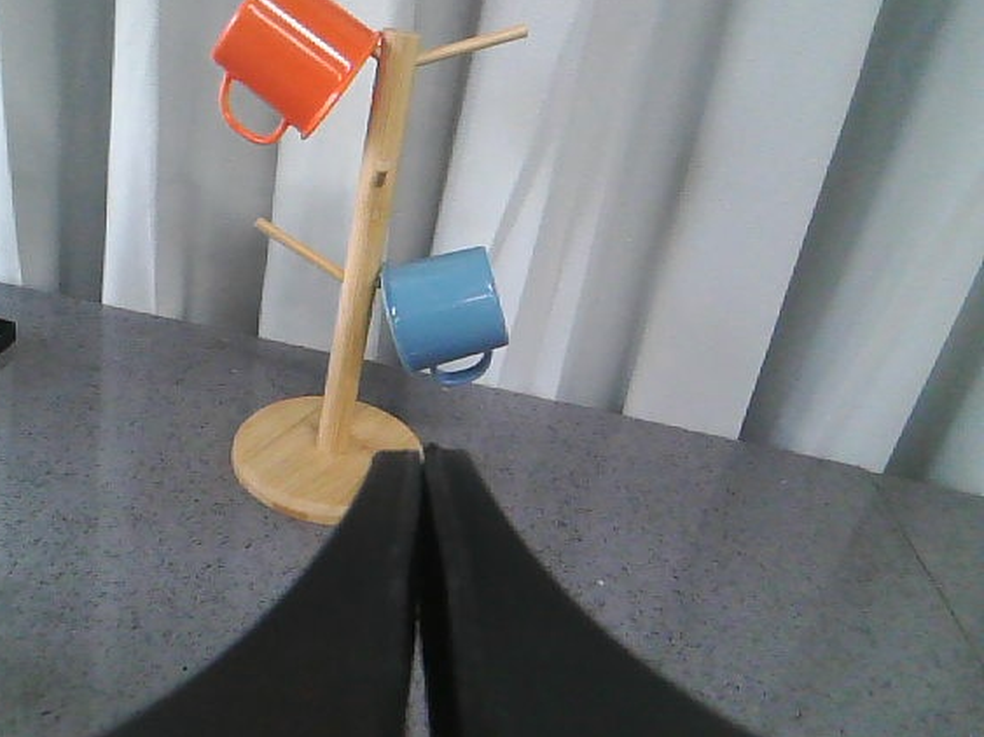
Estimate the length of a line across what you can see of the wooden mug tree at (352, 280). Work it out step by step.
Real span ≈ 29.1 cm
Opposite edges: (292, 516), (416, 34)
Span in pixels = sqrt((416 - 292)^2 + (516 - 34)^2) = 498 px
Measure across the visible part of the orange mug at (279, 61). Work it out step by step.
Real span ≈ 6.7 cm
Opposite edges: (229, 25), (335, 102)
Span in pixels = sqrt((335 - 229)^2 + (102 - 25)^2) = 131 px
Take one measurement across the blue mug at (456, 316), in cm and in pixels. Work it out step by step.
Real span ≈ 6.7 cm
Opposite edges: (393, 331), (500, 307)
Span in pixels = sqrt((500 - 393)^2 + (331 - 307)^2) = 110 px
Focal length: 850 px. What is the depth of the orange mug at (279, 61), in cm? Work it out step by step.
Distance from the camera = focal length * real span / span in pixels = 850 * 6.7 / 131 = 43.5 cm
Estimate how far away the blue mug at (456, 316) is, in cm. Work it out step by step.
Distance from the camera = focal length * real span / span in pixels = 850 * 6.7 / 110 = 51.8 cm
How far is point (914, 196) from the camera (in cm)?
59.5
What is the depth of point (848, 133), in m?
0.602
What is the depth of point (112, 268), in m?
0.709
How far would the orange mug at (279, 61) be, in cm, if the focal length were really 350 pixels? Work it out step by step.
Distance from the camera = focal length * real span / span in pixels = 350 * 6.7 / 131 = 17.9 cm
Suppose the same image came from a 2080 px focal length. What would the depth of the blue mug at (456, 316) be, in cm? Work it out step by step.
Distance from the camera = focal length * real span / span in pixels = 2080 * 6.7 / 110 = 126.7 cm
